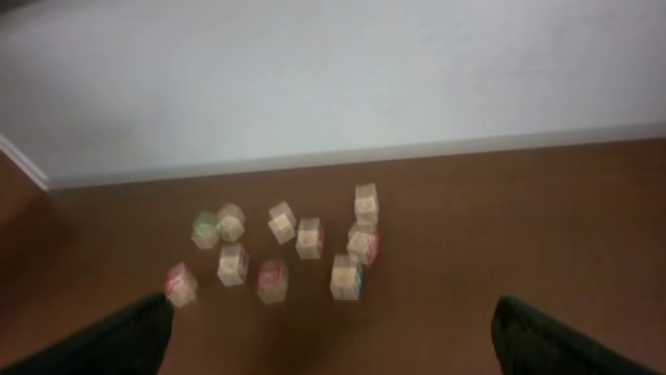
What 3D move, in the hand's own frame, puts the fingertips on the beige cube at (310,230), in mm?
Move 30 mm left, 183 mm down and 336 mm forward.
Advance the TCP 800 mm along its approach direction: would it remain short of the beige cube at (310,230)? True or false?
false
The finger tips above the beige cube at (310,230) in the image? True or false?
False.
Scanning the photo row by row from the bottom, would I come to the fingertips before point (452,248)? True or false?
True.
